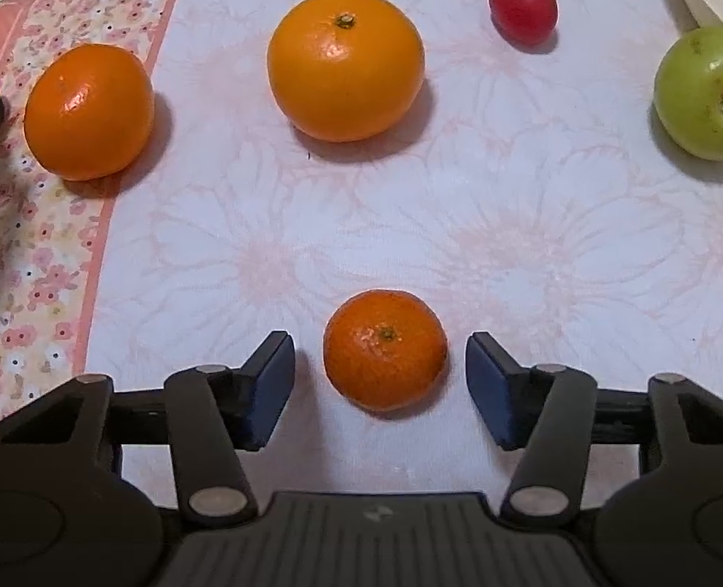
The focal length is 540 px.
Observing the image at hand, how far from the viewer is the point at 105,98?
0.598 feet

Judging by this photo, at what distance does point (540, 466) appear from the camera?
69 mm

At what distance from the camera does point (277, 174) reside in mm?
205

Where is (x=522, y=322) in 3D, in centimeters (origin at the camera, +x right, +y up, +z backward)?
(5.3, -1.1, -17.7)

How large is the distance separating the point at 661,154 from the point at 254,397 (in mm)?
183

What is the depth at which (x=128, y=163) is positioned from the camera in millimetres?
204

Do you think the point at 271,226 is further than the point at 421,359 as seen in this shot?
Yes

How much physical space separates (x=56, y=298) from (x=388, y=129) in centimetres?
14.9

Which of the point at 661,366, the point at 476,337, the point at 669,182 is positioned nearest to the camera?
the point at 476,337

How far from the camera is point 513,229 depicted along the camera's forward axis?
0.189m

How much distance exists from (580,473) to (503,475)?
0.101 m

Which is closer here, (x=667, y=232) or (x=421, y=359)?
(x=421, y=359)

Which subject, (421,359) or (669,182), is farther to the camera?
(669,182)

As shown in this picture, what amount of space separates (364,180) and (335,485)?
109 mm

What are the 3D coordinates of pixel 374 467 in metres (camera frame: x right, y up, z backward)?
(0.004, -0.055, -0.165)

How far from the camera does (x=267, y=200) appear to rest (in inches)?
7.92

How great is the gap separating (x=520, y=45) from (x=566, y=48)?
2.2cm

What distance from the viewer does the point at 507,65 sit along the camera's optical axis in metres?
0.215

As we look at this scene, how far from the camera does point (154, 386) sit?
0.589ft

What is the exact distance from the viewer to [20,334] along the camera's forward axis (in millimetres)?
190

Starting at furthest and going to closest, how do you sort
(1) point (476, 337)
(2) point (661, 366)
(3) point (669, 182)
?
1. (3) point (669, 182)
2. (2) point (661, 366)
3. (1) point (476, 337)

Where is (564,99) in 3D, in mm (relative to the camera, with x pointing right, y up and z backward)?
(85, 79, -206)
